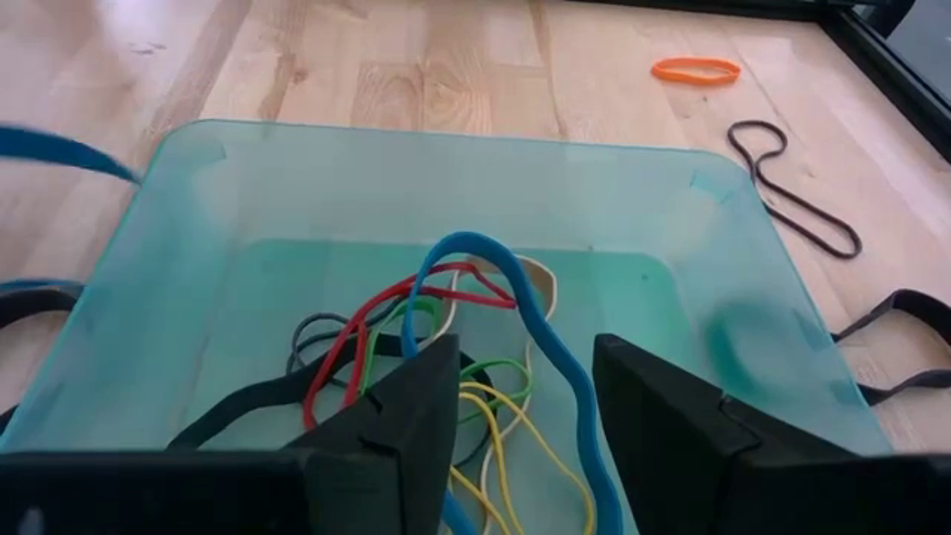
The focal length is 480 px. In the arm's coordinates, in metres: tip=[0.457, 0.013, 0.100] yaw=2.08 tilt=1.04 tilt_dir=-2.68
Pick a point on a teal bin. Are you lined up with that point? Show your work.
Teal bin: at (286, 216)
Where the gripper would land if lowered straight down: (482, 477)
Error right in the image ≈ -0.101 m
Error up in the image ≈ 0.118 m
Image right, in the arm's axes = (cos(yaw), sin(yaw)) = (cos(2.08), sin(2.08)) = (-0.487, 0.873)
Image up, in the arm's axes = (-sin(yaw), cos(yaw)) = (-0.873, -0.487)
Move = error right · image right + error up · image up = -0.101 · (-0.487, 0.873) + 0.118 · (-0.873, -0.487) = (-0.054, -0.146) m
Target = tip + move = (0.457, 0.013) + (-0.054, -0.146) = (0.403, -0.133) m
Length of the move = √((-0.054)² + (-0.146)²) = 0.156 m
Lined up (within 0.02 m)? 0.156 ≥ 0.02, so no
